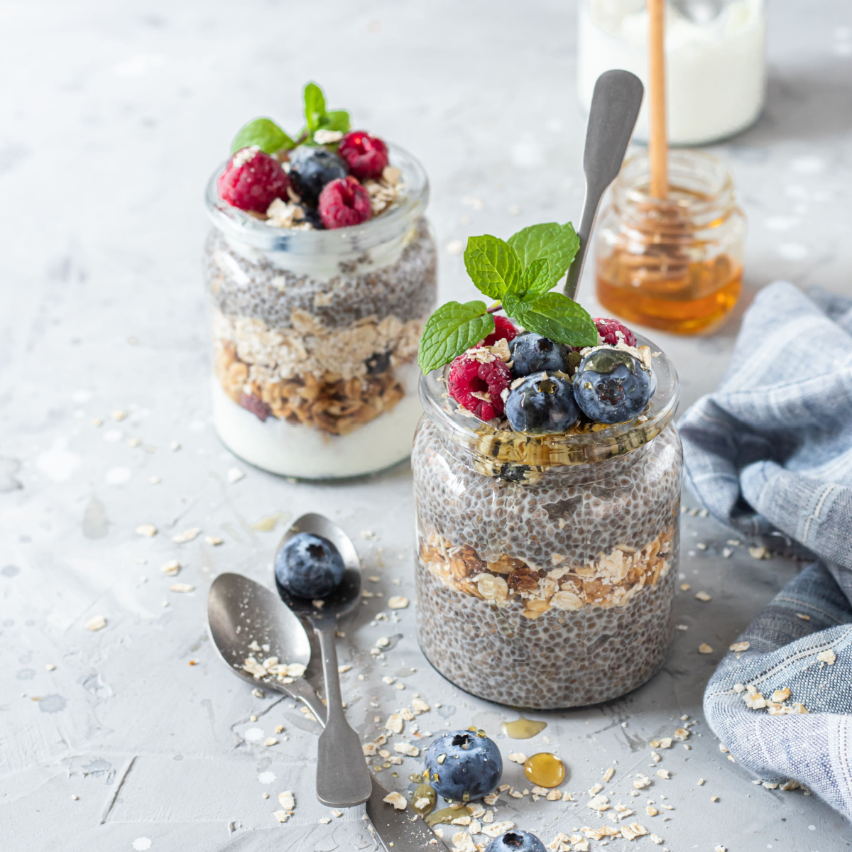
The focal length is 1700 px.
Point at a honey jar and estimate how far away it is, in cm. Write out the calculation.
Location: (672, 244)
Edge pixels: (659, 328), (685, 150)
Size in pixels = sqrt((685 - 659)**2 + (328 - 150)**2) = 180 px
Physical size ~ 6.5 cm
Depth = focal length * physical size / size in pixels = 1700 * 6.5 / 180 = 61.4 cm
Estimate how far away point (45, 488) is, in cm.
56.1
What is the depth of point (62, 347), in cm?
62.6
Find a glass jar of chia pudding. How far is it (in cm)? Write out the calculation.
Location: (547, 550)
Edge pixels: (532, 706), (639, 338)
Size in pixels = sqrt((639 - 532)**2 + (706 - 338)**2) = 383 px
Physical size ~ 10.1 cm
Depth = focal length * physical size / size in pixels = 1700 * 10.1 / 383 = 44.8 cm
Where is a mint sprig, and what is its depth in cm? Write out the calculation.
Location: (512, 294)
Edge pixels: (417, 353), (578, 248)
Size in pixels = sqrt((578 - 417)**2 + (353 - 248)**2) = 192 px
Physical size ~ 5.0 cm
Depth = focal length * physical size / size in pixels = 1700 * 5.0 / 192 = 44.3 cm
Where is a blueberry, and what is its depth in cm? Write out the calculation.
Location: (613, 386)
Edge pixels: (574, 379), (652, 392)
Size in pixels = sqrt((652 - 574)**2 + (392 - 379)**2) = 79 px
Physical size ~ 2.0 cm
Depth = focal length * physical size / size in pixels = 1700 * 2.0 / 79 = 43.0 cm
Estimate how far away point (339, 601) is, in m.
0.508
